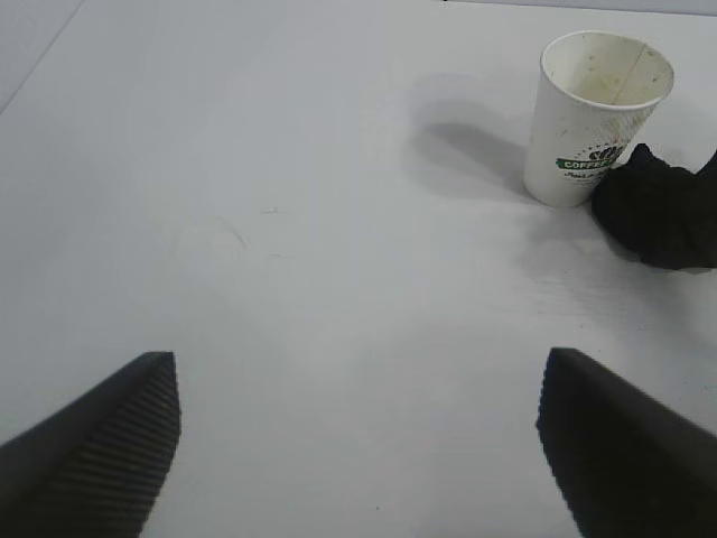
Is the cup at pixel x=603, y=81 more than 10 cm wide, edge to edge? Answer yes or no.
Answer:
No
